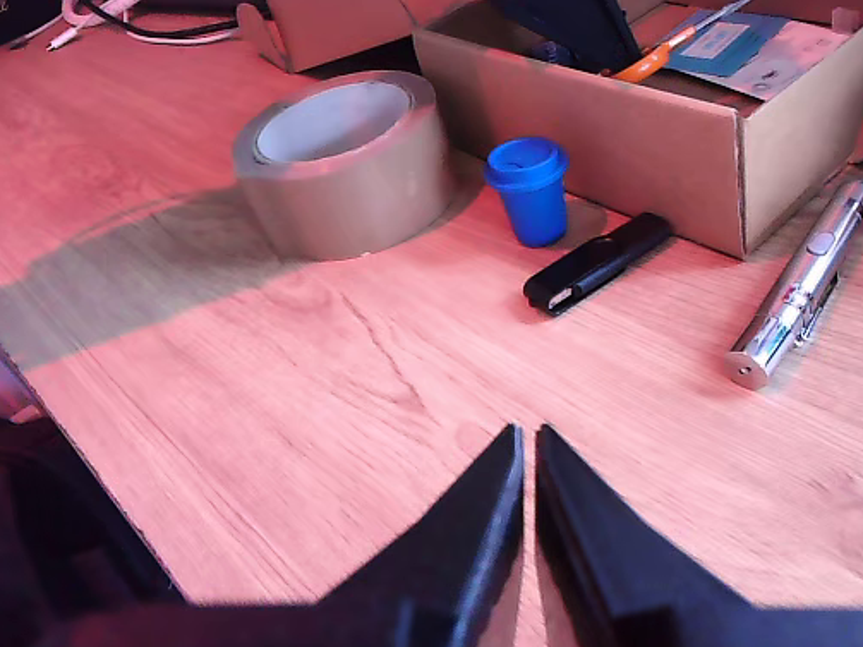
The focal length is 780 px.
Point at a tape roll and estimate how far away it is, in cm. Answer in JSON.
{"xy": [342, 162], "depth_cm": 35.6}
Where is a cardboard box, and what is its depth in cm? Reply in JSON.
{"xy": [681, 148], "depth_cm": 30.5}
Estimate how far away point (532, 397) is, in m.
0.290
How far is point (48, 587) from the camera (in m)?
0.867
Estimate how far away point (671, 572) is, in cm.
8.4
